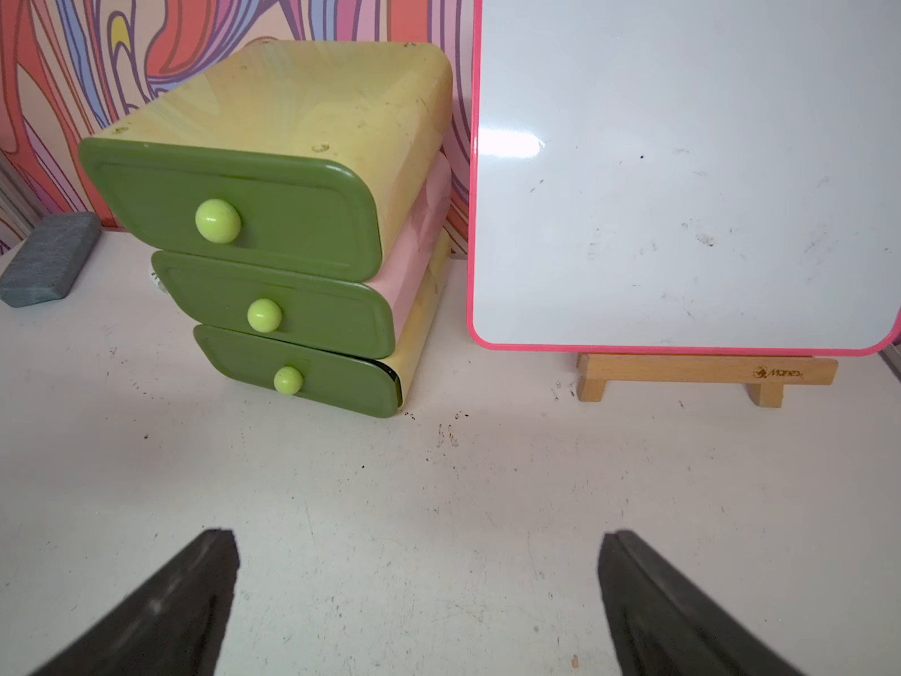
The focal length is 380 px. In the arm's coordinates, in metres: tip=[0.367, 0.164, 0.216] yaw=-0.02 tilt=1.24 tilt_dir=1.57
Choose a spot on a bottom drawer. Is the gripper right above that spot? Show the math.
Bottom drawer: pixel (365, 386)
Going straight down, the gripper lands at: (434, 665)
Gap right in the picture ≈ -0.057 m
Gap up in the picture ≈ 0.169 m
Picture right, in the arm's axes = (cos(yaw), sin(yaw)) = (cos(-0.02), sin(-0.02)) = (1.000, -0.020)
Picture up, in the arm's axes = (-sin(yaw), cos(yaw)) = (0.020, 1.000)
Move = gap right · picture right + gap up · picture up = -0.057 · (1.000, -0.020) + 0.169 · (0.020, 1.000) = (-0.054, 0.170) m
Target = tip + move = (0.367, 0.164) + (-0.054, 0.170) = (0.313, 0.334) m
Length of the move = √((-0.054)² + 0.170²) = 0.178 m
Lined up (within 0.02 m)? 0.178 ≥ 0.02, so no
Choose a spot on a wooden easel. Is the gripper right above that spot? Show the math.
Wooden easel: pixel (763, 374)
Going straight down, the gripper lands at: (434, 665)
Gap right in the picture ≈ 0.270 m
Gap up in the picture ≈ 0.168 m
Picture right, in the arm's axes = (cos(yaw), sin(yaw)) = (cos(-0.02), sin(-0.02)) = (1.000, -0.020)
Picture up, in the arm's axes = (-sin(yaw), cos(yaw)) = (0.020, 1.000)
Move = gap right · picture right + gap up · picture up = 0.270 · (1.000, -0.020) + 0.168 · (0.020, 1.000) = (0.273, 0.163) m
Target = tip + move = (0.367, 0.164) + (0.273, 0.163) = (0.640, 0.327) m
Length of the move = √(0.273² + 0.163²) = 0.318 m
Lined up (within 0.02 m)? 0.318 ≥ 0.02, so no
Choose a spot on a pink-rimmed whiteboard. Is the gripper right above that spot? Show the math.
Pink-rimmed whiteboard: pixel (714, 153)
Going straight down, the gripper lands at: (434, 665)
Gap right in the picture ≈ 0.214 m
Gap up in the picture ≈ 0.260 m
Picture right, in the arm's axes = (cos(yaw), sin(yaw)) = (cos(-0.02), sin(-0.02)) = (1.000, -0.020)
Picture up, in the arm's axes = (-sin(yaw), cos(yaw)) = (0.020, 1.000)
Move = gap right · picture right + gap up · picture up = 0.214 · (1.000, -0.020) + 0.260 · (0.020, 1.000) = (0.219, 0.256) m
Target = tip + move = (0.367, 0.164) + (0.219, 0.256) = (0.586, 0.420) m
Length of the move = √(0.219² + 0.256²) = 0.337 m
Lined up (within 0.02 m)? 0.337 ≥ 0.02, so no
